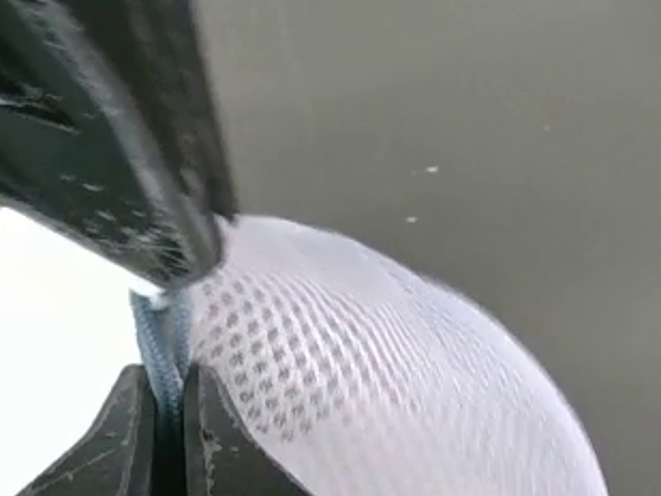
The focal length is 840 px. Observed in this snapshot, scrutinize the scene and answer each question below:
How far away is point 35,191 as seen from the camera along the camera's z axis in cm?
10.9

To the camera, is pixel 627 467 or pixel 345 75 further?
pixel 345 75

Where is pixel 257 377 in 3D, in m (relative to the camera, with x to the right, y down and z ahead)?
(-0.014, 0.024, 0.156)

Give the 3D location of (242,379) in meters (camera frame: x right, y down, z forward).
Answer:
(-0.016, 0.024, 0.154)

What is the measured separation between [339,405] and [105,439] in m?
0.07

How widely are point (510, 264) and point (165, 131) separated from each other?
0.24 meters

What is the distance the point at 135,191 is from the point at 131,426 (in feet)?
0.10

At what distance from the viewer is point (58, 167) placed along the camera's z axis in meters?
0.10

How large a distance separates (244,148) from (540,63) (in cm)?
11.9

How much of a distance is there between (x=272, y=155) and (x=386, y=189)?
46mm

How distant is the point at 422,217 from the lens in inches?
12.98

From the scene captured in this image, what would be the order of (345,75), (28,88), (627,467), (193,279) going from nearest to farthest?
(28,88) < (193,279) < (627,467) < (345,75)

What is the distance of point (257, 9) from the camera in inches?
13.60

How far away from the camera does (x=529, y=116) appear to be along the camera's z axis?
0.34 meters

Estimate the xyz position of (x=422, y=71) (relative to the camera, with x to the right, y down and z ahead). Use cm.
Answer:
(3.5, -6.9, 34.1)

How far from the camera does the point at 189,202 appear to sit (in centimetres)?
10.8

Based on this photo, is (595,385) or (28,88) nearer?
(28,88)

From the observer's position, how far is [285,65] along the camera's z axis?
1.118ft

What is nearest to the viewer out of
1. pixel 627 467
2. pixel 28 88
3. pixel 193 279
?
pixel 28 88

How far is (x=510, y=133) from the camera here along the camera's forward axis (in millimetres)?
336

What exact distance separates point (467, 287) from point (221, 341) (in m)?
0.18

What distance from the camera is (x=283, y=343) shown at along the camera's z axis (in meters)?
0.16

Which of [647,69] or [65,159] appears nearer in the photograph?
[65,159]
